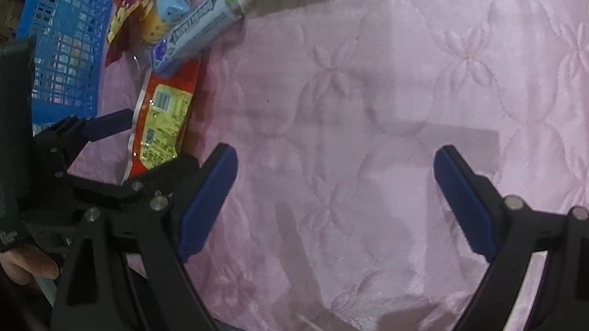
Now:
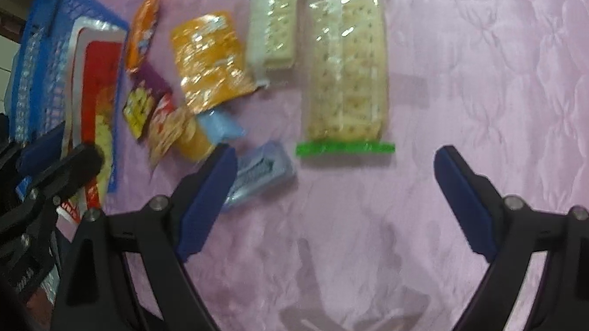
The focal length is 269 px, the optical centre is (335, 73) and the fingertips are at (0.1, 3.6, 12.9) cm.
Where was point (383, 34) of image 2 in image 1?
out of view
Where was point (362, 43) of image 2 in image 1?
out of view
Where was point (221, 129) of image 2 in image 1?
[173, 6]
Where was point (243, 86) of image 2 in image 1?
out of view
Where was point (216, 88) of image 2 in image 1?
out of view
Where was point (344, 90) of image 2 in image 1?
out of view
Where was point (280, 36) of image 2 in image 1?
out of view
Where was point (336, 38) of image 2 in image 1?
out of view
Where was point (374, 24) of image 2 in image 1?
out of view
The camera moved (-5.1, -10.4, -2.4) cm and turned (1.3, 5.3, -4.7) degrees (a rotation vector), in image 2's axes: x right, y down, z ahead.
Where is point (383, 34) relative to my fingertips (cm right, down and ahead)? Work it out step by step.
Match in image 1: out of view, so can't triangulate
Depth by eye ≈ 19.1 cm
Right of the camera = (x - centre x) * depth / focal length = (383 - 335) * 19.1 / 269 = 3.4 cm
Down from the camera = (y - centre y) * depth / focal length = (34 - 73) * 19.1 / 269 = -2.8 cm
From the fingertips = (right, down, depth) - fingertips = (3.4, -2.8, 19.1) - (0.1, 3.6, 12.9) = (3.3, -6.4, 6.2) cm
Would the fingertips close on that exact spot? no
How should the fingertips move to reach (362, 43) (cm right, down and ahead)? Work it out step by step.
Match in image 1: out of view, so can't triangulate
Depth by eye ≈ 19.1 cm
Right of the camera = (x - centre x) * depth / focal length = (362 - 335) * 19.1 / 269 = 1.9 cm
Down from the camera = (y - centre y) * depth / focal length = (43 - 73) * 19.1 / 269 = -2.1 cm
From the fingertips = (right, down, depth) - fingertips = (1.9, -2.1, 19.1) - (0.1, 3.6, 12.9) = (1.8, -5.7, 6.2) cm
Would the fingertips close on that exact spot? no
